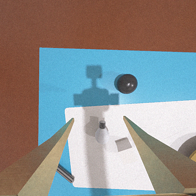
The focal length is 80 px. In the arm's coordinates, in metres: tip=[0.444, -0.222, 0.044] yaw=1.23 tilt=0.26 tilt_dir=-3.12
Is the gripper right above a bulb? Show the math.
Bulb: pixel (102, 133)
Going straight down, the gripper lands at: (101, 105)
Error right in the picture ≈ 0.001 m
Error up in the picture ≈ -0.065 m
Picture right, in the arm's axes = (cos(yaw), sin(yaw)) = (cos(1.23), sin(1.23)) = (0.334, 0.942)
Picture up, in the arm's axes = (-sin(yaw), cos(yaw)) = (-0.942, 0.334)
Move = error right × picture right + error up × picture up = 0.001 × (0.334, 0.942) + (-0.065) × (-0.942, 0.334) = (0.062, -0.021) m
Target = tip + move = (0.444, -0.222) + (0.062, -0.021) = (0.506, -0.243) m
Length of the move = √(0.062² + (-0.021)²) = 0.065 m
Lined up (within 0.02 m)? 0.065 ≥ 0.02, so no
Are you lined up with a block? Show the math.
Block: pixel (126, 151)
Going straight down, the gripper lands at: (101, 105)
Error right in the picture ≈ 0.059 m
Error up in the picture ≈ -0.109 m
Picture right, in the arm's axes = (cos(yaw), sin(yaw)) = (cos(1.23), sin(1.23)) = (0.334, 0.942)
Picture up, in the arm's axes = (-sin(yaw), cos(yaw)) = (-0.942, 0.334)
Move = error right × picture right + error up × picture up = 0.059 × (0.334, 0.942) + (-0.109) × (-0.942, 0.334) = (0.122, 0.019) m
Target = tip + move = (0.444, -0.222) + (0.122, 0.019) = (0.566, -0.203) m
Length of the move = √(0.122² + 0.019²) = 0.123 m
Lined up (within 0.02 m)? 0.123 ≥ 0.02, so no
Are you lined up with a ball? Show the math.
Ball: pixel (126, 83)
Going straight down, the gripper lands at: (101, 105)
Error right in the picture ≈ 0.057 m
Error up in the picture ≈ 0.054 m
Picture right, in the arm's axes = (cos(yaw), sin(yaw)) = (cos(1.23), sin(1.23)) = (0.334, 0.942)
Picture up, in the arm's axes = (-sin(yaw), cos(yaw)) = (-0.942, 0.334)
Move = error right × picture right + error up × picture up = 0.057 × (0.334, 0.942) + 0.054 × (-0.942, 0.334) = (-0.032, 0.072) m
Target = tip + move = (0.444, -0.222) + (-0.032, 0.072) = (0.412, -0.150) m
Length of the move = √((-0.032)² + 0.072²) = 0.079 m
Lined up (within 0.02 m)? 0.079 ≥ 0.02, so no
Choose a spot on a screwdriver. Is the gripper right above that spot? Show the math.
Screwdriver: pixel (65, 174)
Going straight down, the gripper lands at: (101, 105)
Error right in the picture ≈ -0.118 m
Error up in the picture ≈ -0.208 m
Picture right, in the arm's axes = (cos(yaw), sin(yaw)) = (cos(1.23), sin(1.23)) = (0.334, 0.942)
Picture up, in the arm's axes = (-sin(yaw), cos(yaw)) = (-0.942, 0.334)
Move = error right × picture right + error up × picture up = -0.118 × (0.334, 0.942) + (-0.208) × (-0.942, 0.334) = (0.157, -0.181) m
Target = tip + move = (0.444, -0.222) + (0.157, -0.181) = (0.601, -0.403) m
Length of the move = √(0.157² + (-0.181)²) = 0.240 m
Lined up (within 0.02 m)? 0.240 ≥ 0.02, so no
